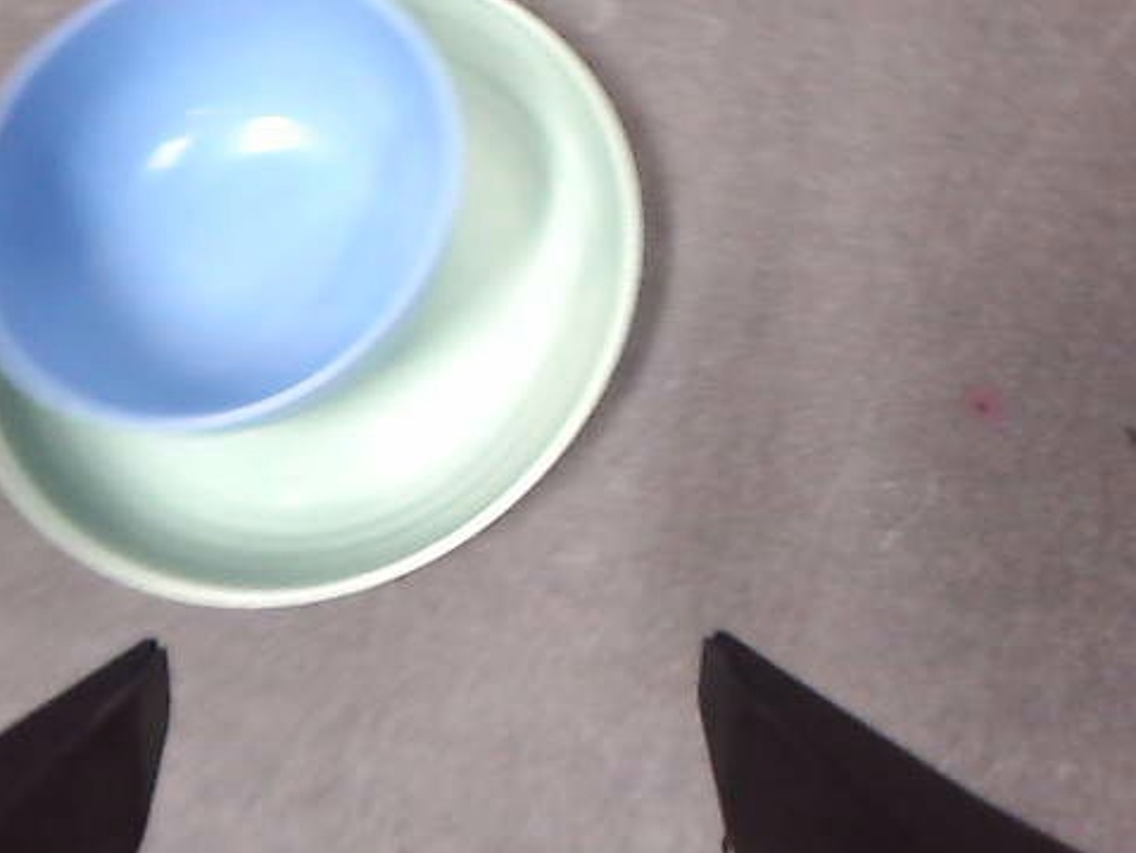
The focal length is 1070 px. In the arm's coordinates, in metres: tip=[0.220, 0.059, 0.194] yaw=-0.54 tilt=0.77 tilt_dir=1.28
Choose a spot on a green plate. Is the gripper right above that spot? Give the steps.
Green plate: at (322, 502)
Where the gripper would land: (579, 759)
Gap right in the picture ≈ -0.070 m
Gap up in the picture ≈ 0.070 m
Picture right, in the arm's axes = (cos(yaw), sin(yaw)) = (cos(-0.54), sin(-0.54)) = (0.858, -0.514)
Picture up, in the arm's axes = (-sin(yaw), cos(yaw)) = (0.514, 0.858)
Move = gap right · picture right + gap up · picture up = -0.070 · (0.858, -0.514) + 0.070 · (0.514, 0.858) = (-0.024, 0.096) m
New position = tip + move = (0.220, 0.059) + (-0.024, 0.096) = (0.196, 0.155) m
Length of the move = √((-0.024)² + 0.096²) = 0.099 m
Lined up (within 0.02 m)? 0.099 ≥ 0.02, so no
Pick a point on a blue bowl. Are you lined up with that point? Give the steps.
Blue bowl: at (205, 191)
Where the gripper would land: (579, 759)
Gap right in the picture ≈ -0.112 m
Gap up in the picture ≈ 0.175 m
Picture right, in the arm's axes = (cos(yaw), sin(yaw)) = (cos(-0.54), sin(-0.54)) = (0.858, -0.514)
Picture up, in the arm's axes = (-sin(yaw), cos(yaw)) = (0.514, 0.858)
Move = gap right · picture right + gap up · picture up = -0.112 · (0.858, -0.514) + 0.175 · (0.514, 0.858) = (-0.006, 0.208) m
New position = tip + move = (0.220, 0.059) + (-0.006, 0.208) = (0.214, 0.267) m
Length of the move = √((-0.006)² + 0.208²) = 0.208 m
Lined up (within 0.02 m)? 0.208 ≥ 0.02, so no
